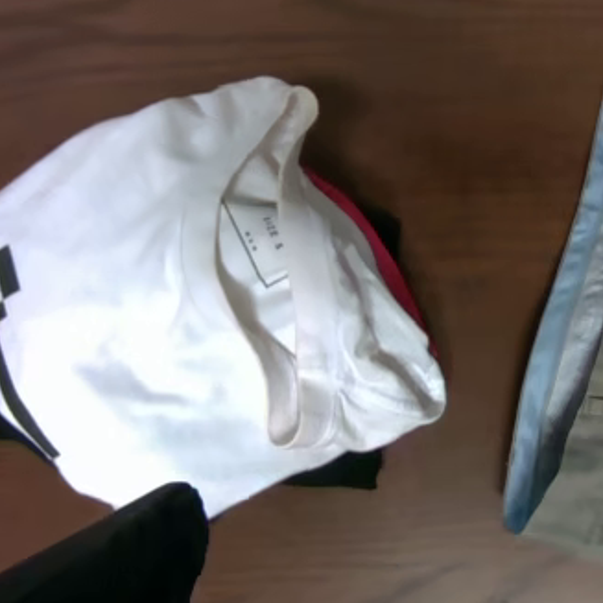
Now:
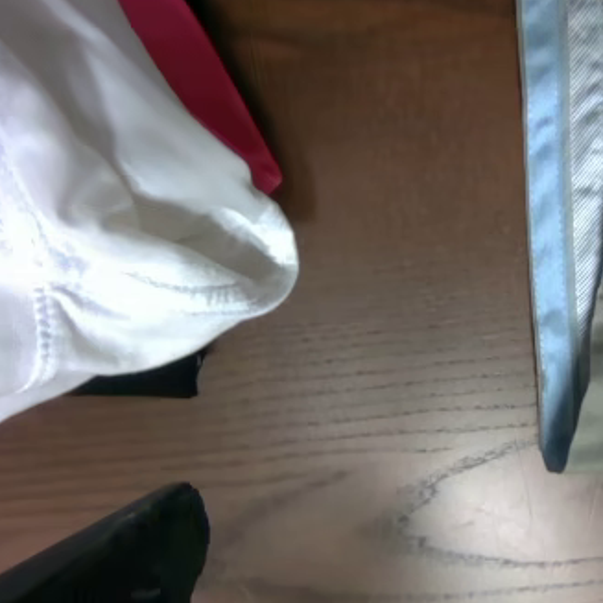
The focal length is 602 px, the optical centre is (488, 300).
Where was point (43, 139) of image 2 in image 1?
[354, 318]
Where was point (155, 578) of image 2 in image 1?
on the gripper
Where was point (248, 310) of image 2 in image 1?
[421, 418]
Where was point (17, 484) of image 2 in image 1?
[252, 557]
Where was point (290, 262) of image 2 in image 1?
[440, 399]
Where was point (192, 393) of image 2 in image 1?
[373, 487]
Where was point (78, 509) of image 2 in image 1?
[285, 580]
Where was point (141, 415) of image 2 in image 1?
[334, 511]
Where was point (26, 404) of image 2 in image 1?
[304, 465]
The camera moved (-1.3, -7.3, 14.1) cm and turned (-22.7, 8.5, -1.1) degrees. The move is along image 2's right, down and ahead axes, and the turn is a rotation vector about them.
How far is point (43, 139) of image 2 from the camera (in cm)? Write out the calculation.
Same point in image 1: (354, 318)
Lens distortion: too large to triangulate
Estimated depth ≈ 13.0 cm
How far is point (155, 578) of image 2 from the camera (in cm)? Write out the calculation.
Same point in image 1: it moves with the camera, so can't triangulate
Estimated depth ≈ 8.1 cm
